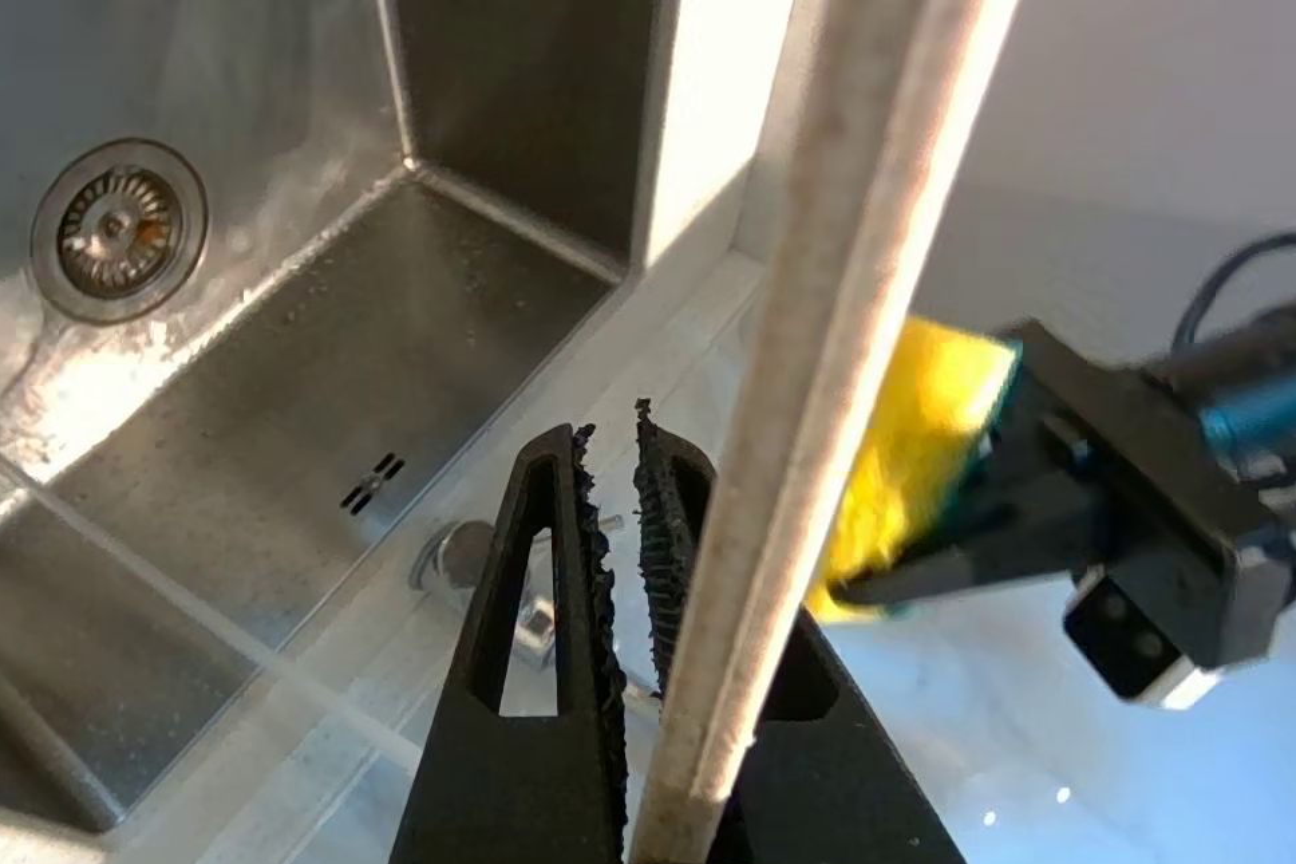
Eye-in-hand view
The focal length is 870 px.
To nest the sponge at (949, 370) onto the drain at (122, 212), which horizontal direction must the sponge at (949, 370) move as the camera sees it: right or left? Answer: Left.
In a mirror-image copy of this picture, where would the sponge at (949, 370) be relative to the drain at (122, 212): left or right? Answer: Left.
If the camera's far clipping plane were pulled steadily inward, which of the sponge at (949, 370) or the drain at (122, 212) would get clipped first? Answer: The drain.
